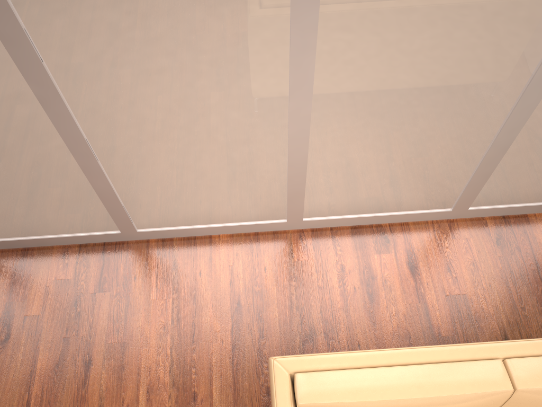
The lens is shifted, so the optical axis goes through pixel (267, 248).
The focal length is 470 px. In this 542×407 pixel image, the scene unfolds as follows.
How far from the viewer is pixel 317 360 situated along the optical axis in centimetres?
180

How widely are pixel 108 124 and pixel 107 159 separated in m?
0.25

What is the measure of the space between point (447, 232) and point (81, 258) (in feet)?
7.58

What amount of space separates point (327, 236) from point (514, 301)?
3.77ft

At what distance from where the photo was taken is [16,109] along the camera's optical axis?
1934mm

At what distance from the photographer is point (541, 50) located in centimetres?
183

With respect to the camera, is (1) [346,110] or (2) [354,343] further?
(2) [354,343]

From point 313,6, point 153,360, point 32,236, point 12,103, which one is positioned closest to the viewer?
point 313,6

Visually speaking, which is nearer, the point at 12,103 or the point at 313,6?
the point at 313,6

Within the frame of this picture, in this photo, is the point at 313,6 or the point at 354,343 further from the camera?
the point at 354,343

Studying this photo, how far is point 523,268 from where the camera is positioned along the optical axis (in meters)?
2.82

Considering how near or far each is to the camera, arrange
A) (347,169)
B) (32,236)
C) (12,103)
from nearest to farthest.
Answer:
1. (12,103)
2. (347,169)
3. (32,236)

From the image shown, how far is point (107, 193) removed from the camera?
249cm

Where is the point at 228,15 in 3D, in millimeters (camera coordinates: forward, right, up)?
(1614, -133, 805)

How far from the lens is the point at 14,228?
108 inches

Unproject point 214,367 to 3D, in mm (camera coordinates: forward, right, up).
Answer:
(2601, -295, -659)

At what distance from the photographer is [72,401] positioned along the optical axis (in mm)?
2538

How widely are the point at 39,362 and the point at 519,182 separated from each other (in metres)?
2.90

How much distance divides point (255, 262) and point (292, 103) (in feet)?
3.79

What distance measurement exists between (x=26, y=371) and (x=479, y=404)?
7.60 feet

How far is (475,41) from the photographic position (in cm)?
177

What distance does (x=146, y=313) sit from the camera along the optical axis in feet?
9.05

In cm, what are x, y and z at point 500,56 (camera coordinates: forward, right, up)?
(184, 92, 76)
